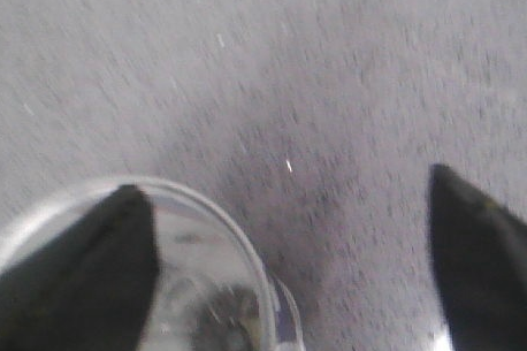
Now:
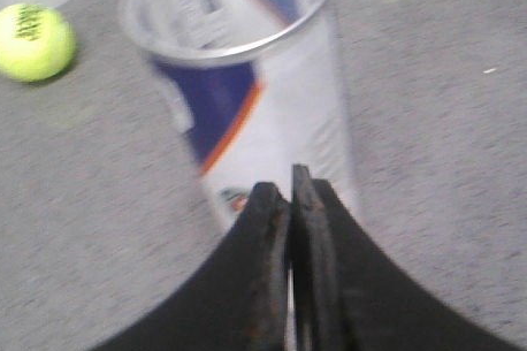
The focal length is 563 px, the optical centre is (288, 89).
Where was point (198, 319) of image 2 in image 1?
on the gripper
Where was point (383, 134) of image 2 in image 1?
[304, 155]
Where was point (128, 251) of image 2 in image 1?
out of view
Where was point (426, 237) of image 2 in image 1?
[364, 290]
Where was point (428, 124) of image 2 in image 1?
[353, 136]
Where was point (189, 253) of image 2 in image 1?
hidden
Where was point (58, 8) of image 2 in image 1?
out of view
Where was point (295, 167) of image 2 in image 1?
moved
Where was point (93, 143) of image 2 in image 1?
out of view
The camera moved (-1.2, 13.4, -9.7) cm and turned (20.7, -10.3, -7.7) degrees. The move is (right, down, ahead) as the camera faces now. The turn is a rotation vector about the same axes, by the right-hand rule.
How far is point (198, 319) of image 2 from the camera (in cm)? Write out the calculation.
In image 1: it moves with the camera, so can't triangulate
Estimated depth ≈ 6.8 cm
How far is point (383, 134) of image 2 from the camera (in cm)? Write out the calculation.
In image 1: (304, 155)
Lens distortion: small
Corrected for the turn = (304, 155) rotated by (-20.7, 10.3, 7.7) degrees = (390, 394)
Disparity in y = 394 - 134 = 260 px
Pixels from centre = 394 - 89 = 305 px
Depth = (focal length × move down - pixels from centre × move ahead) / disparity = (563 × 13.4 - 305 × (-9.7)) / 260 = (7544.2 - (-2958.5)) / 260 = 10502.7 / 260 = 40.4 cm
